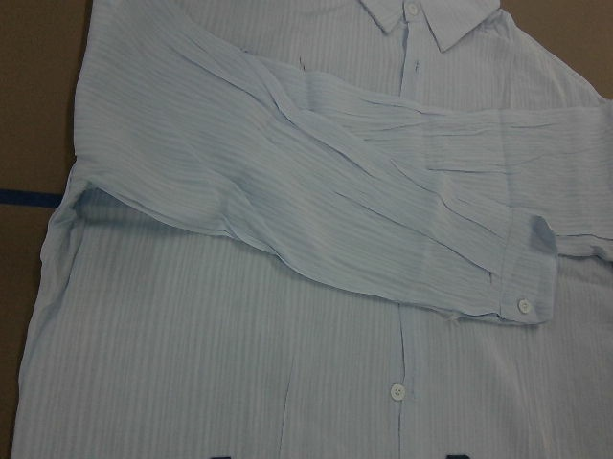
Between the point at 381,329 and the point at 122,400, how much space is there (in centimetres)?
19.6

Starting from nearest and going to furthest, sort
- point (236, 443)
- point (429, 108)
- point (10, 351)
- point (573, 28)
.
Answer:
point (10, 351) < point (236, 443) < point (429, 108) < point (573, 28)

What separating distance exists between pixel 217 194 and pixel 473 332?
0.810 feet

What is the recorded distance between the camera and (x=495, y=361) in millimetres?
386

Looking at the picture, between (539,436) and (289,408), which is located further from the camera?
(539,436)

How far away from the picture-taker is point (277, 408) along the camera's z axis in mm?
317

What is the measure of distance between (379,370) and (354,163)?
172mm

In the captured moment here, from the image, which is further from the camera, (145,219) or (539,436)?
(539,436)

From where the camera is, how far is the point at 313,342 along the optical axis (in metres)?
0.338

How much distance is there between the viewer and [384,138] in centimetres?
40.3

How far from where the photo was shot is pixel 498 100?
46.6 cm

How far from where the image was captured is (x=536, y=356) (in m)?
0.404

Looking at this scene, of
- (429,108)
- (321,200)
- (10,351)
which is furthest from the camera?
(429,108)

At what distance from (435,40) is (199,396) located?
40.0cm

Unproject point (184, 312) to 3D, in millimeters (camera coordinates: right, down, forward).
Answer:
(-86, 56, 312)

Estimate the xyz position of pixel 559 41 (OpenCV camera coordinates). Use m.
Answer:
(0.300, -0.227, 0.527)

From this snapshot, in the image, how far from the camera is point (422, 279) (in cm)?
38.0

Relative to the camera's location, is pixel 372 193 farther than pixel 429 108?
No

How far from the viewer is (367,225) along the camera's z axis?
375mm

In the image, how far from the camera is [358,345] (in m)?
0.350

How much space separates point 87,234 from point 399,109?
286 mm

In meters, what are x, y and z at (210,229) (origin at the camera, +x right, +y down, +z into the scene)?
(-0.072, -0.002, 0.331)

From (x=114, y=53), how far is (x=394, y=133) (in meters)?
0.241
